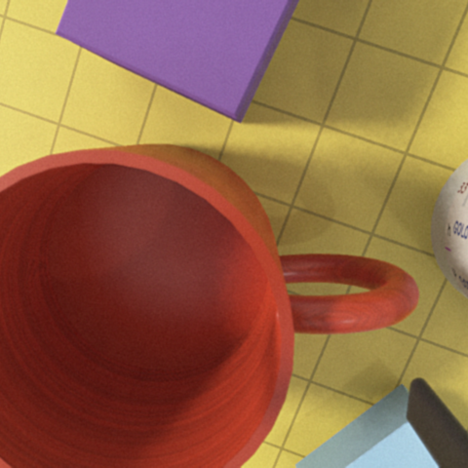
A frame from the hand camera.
In the wrist camera frame, the gripper points at point <214, 461> by going down.
The left/right displacement of the mug at <131, 311> relative to the tool tip is 2.1cm left.
Taken left-right from the claw, point <197, 104> is located 0.4cm right.
The approach-axis offset between the TCP and the mug at <131, 311> is 10.4cm.
Moving straight along its axis, the tool tip reaches the level of point <214, 461> after 2.3cm.
Centering the tool tip on point <214, 461> calls for a sideways translation of 0.8cm right.
